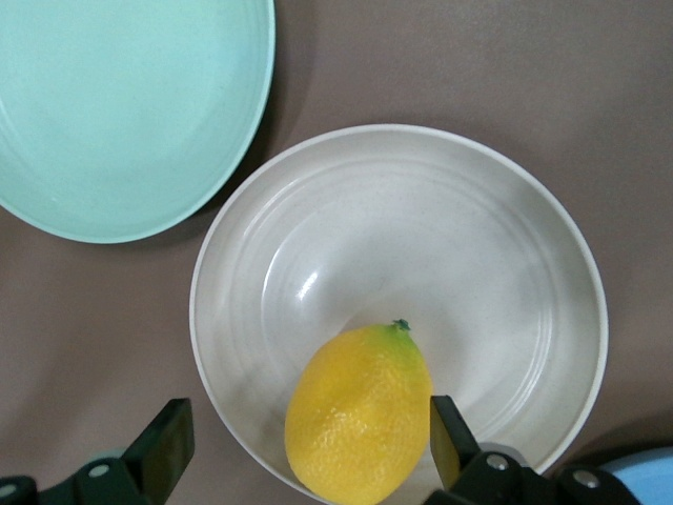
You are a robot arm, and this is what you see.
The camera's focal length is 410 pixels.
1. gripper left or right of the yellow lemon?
left
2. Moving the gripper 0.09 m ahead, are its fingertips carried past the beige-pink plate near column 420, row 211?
yes
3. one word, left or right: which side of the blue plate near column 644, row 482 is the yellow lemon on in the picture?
left
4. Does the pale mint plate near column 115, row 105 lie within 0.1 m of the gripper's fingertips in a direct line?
no
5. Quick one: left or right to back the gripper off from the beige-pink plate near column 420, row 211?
left
